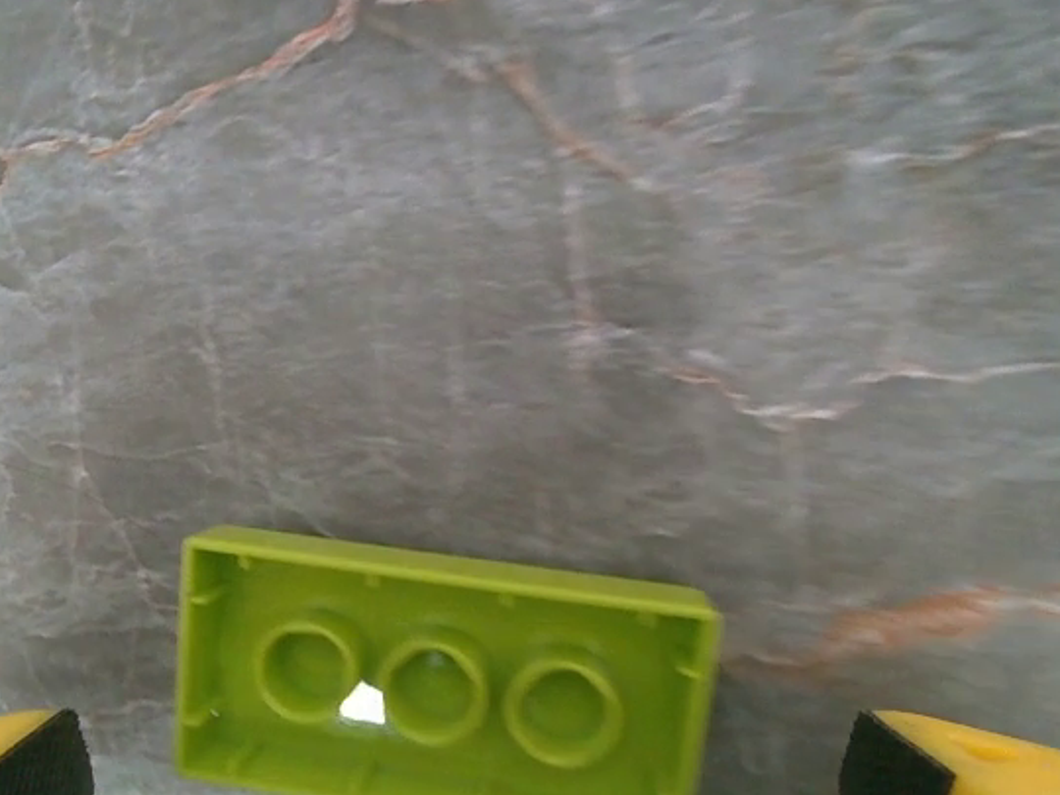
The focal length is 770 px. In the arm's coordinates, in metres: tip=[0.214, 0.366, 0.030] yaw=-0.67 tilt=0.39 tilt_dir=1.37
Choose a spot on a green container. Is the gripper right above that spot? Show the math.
Green container: at (546, 691)
Where the gripper would land: (467, 739)
Error right in the image ≈ 0.010 m
Error up in the image ≈ 0.007 m
Image right, in the arm's axes = (cos(yaw), sin(yaw)) = (cos(-0.67), sin(-0.67)) = (0.784, -0.621)
Image up, in the arm's axes = (-sin(yaw), cos(yaw)) = (0.621, 0.784)
Move = error right · image right + error up · image up = 0.010 · (0.784, -0.621) + 0.007 · (0.621, 0.784) = (0.012, -0.001) m
New position = tip + move = (0.214, 0.366) + (0.012, -0.001) = (0.226, 0.365) m
Distance to move = √(0.012² + (-0.001)²) = 0.012 m
Lined up (within 0.02 m)? 0.012 < 0.02, so yes
